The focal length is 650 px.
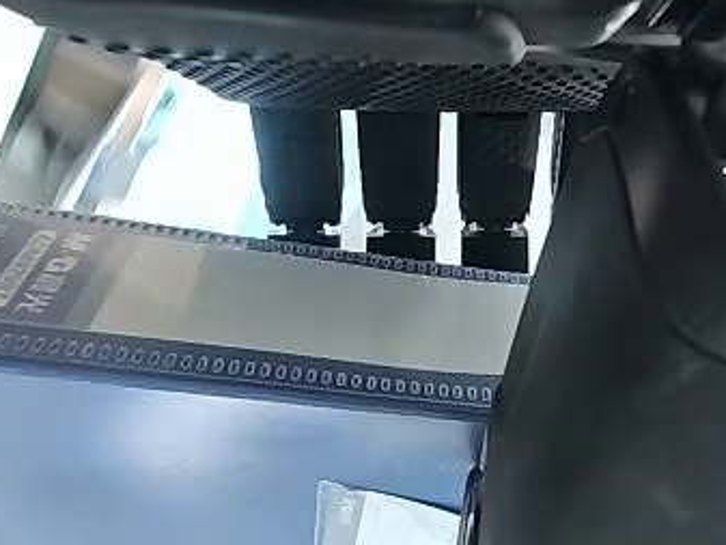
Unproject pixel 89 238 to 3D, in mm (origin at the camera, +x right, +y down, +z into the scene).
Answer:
(-51, -7, 133)

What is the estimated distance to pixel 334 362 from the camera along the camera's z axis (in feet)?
0.349

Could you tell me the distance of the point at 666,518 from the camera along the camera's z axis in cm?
6.6

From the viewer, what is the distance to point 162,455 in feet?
0.407

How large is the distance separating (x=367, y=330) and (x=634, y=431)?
2.13 inches

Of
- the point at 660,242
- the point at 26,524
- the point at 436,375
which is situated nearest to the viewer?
the point at 660,242

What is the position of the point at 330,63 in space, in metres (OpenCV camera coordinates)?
(-0.003, -0.022, 0.069)

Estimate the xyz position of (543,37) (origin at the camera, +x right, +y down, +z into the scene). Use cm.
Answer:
(1.7, -2.2, 5.8)

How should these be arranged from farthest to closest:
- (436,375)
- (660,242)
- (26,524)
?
(26,524) > (436,375) > (660,242)

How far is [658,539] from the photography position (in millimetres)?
68

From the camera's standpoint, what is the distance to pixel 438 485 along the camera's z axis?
0.346 feet

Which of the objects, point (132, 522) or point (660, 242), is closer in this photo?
point (660, 242)

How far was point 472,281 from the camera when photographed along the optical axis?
11.3 centimetres

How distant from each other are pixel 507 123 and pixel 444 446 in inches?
2.18

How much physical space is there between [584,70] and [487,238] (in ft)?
0.174

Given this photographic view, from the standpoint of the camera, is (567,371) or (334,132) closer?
(567,371)

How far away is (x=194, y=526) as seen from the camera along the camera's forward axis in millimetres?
135

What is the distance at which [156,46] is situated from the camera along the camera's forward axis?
0.070 meters

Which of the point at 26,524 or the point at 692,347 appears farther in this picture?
the point at 26,524

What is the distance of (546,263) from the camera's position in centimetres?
6.9
